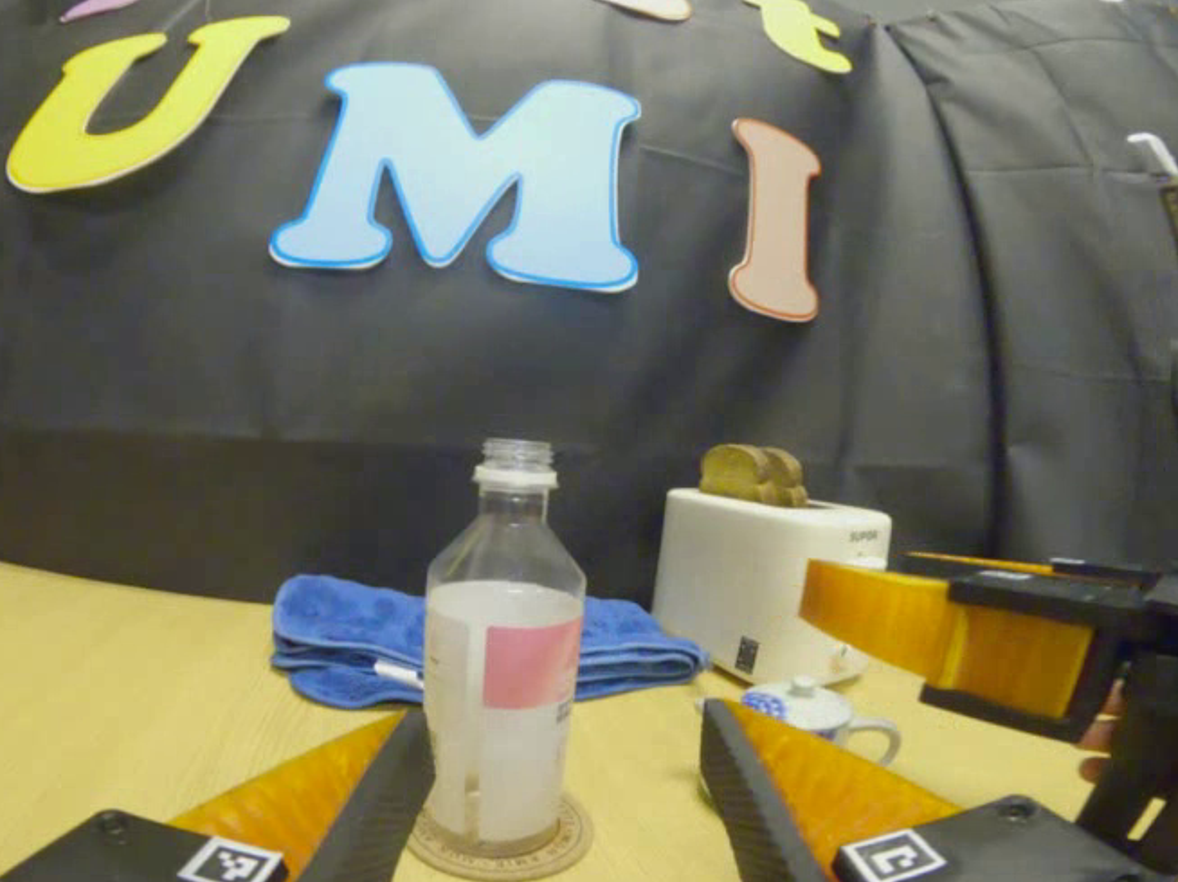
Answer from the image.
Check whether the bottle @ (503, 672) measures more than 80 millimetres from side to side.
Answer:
no
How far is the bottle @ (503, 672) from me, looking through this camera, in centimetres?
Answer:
Close to 19.2 centimetres.
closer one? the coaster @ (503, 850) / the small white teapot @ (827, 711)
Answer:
The coaster sits closer.
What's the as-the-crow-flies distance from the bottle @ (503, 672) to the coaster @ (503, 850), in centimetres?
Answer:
It's about 11.3 centimetres.
